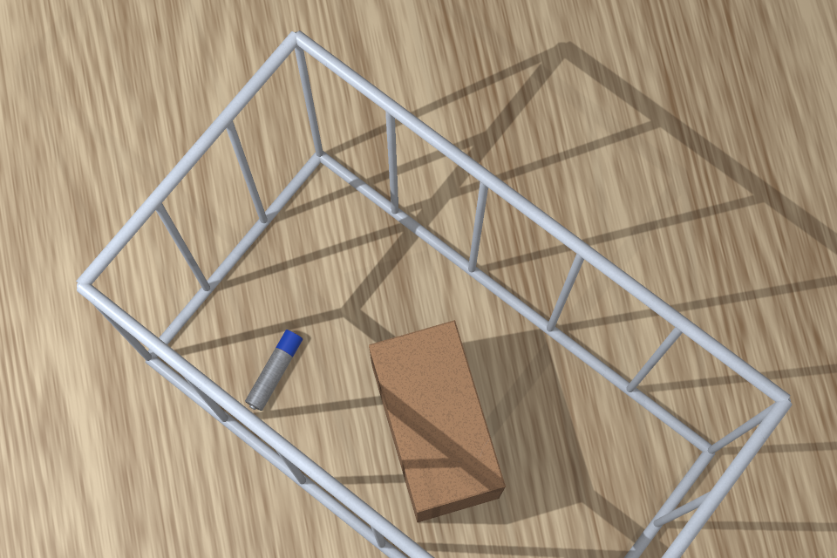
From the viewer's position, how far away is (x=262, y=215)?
0.801 metres

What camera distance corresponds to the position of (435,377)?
737 millimetres

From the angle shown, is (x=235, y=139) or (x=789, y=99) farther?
(x=789, y=99)

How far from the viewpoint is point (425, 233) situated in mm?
813

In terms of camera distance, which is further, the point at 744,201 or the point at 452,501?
the point at 744,201

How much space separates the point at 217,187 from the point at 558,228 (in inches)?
9.94

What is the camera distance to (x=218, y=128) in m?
0.652

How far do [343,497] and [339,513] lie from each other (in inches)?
6.56

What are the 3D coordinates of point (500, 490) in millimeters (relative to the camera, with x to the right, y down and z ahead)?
(40, 104, 739)

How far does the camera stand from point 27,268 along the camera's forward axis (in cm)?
81.5

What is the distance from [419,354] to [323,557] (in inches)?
4.88

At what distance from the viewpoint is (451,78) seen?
841 millimetres

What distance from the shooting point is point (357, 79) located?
65.7 centimetres

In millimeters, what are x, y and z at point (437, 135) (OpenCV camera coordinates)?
(8, -62, 651)

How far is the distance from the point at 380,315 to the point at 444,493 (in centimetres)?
12.4

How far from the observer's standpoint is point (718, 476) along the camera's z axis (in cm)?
78.9

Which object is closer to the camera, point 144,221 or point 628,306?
point 144,221
